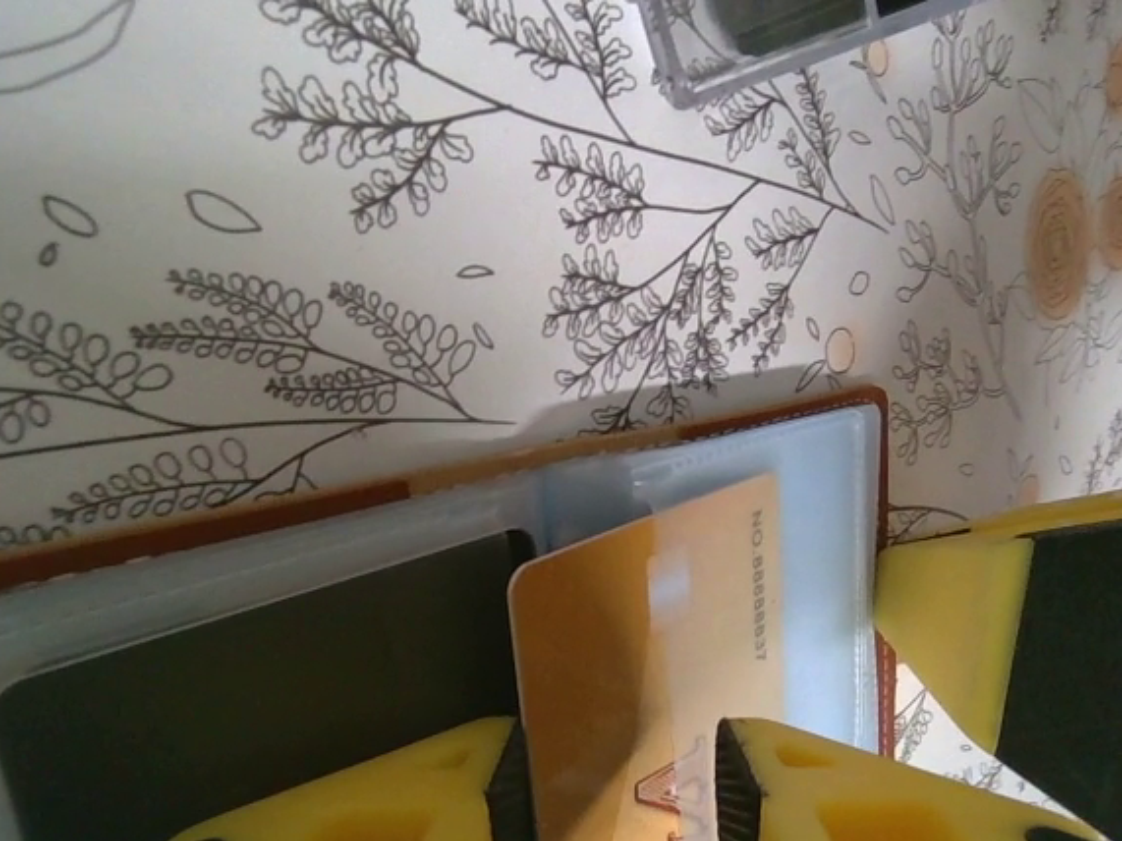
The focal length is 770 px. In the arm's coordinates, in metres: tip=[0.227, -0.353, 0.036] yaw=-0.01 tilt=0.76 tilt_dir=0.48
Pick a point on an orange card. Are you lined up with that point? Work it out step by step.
Orange card: at (649, 623)
Where the gripper would land if lowered vertically: (609, 744)
Gap right in the picture ≈ 0.007 m
Gap up in the picture ≈ 0.014 m
Picture right, in the arm's axes = (cos(yaw), sin(yaw)) = (cos(-0.01), sin(-0.01)) = (1.000, -0.010)
Picture up, in the arm's axes = (-sin(yaw), cos(yaw)) = (0.010, 1.000)
Move = gap right × picture right + gap up × picture up = 0.007 × (1.000, -0.010) + 0.014 × (0.010, 1.000) = (0.007, 0.014) m
Target = tip + move = (0.227, -0.353) + (0.007, 0.014) = (0.234, -0.339) m
Distance to move = √(0.007² + 0.014²) = 0.016 m
Lined up (within 0.02 m)? 0.016 < 0.02, so yes
